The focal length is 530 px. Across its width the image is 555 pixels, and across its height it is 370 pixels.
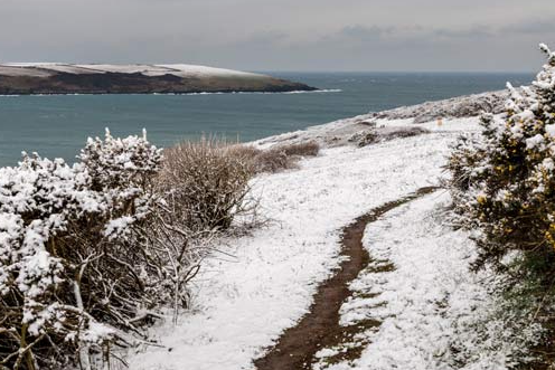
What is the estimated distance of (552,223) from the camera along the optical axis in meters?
8.99

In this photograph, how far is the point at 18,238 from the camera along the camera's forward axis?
992cm

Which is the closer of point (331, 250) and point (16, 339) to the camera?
point (16, 339)

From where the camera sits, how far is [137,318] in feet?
41.9

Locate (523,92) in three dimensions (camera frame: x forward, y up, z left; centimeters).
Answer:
(1205, 207, -546)

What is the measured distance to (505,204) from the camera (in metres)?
10.8

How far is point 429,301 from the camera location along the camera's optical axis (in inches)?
534

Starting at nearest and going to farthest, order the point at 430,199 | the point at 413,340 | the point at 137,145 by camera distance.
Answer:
the point at 413,340 < the point at 137,145 < the point at 430,199

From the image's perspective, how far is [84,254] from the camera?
12626 mm

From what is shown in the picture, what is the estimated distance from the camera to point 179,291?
47.8 ft

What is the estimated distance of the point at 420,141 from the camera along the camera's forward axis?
155 ft

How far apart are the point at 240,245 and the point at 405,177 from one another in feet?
48.7

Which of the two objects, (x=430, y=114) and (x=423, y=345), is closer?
(x=423, y=345)

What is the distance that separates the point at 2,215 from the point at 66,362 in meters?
3.71

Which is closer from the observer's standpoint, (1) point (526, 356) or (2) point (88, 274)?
(1) point (526, 356)

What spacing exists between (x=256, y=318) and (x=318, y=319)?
162 cm

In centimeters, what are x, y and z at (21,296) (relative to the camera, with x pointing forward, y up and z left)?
(1089, -232, 530)

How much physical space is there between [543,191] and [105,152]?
9.89m

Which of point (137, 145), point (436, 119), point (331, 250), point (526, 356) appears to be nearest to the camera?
point (526, 356)

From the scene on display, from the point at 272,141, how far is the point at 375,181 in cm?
3929

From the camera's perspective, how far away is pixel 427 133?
5441 cm

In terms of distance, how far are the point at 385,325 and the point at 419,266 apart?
4153 millimetres

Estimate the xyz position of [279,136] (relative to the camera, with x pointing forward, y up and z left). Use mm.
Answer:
(72544, 6524, -200)
